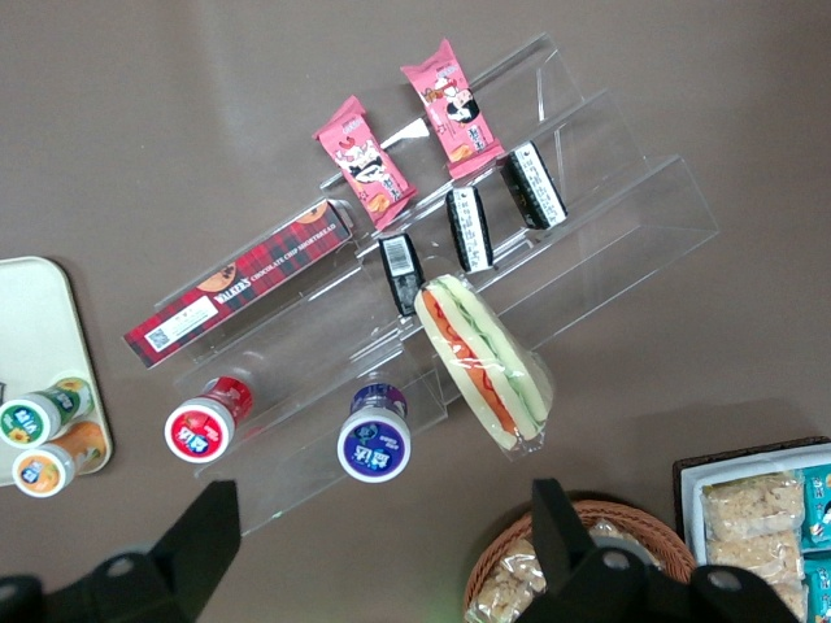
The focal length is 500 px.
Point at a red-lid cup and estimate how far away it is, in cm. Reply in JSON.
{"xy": [199, 428], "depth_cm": 42.6}
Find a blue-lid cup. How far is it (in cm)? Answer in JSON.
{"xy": [377, 443], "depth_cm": 36.7}
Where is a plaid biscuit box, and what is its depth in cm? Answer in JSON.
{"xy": [240, 279], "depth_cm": 46.3}
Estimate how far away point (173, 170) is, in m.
0.551
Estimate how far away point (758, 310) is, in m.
0.598
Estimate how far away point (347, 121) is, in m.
0.484
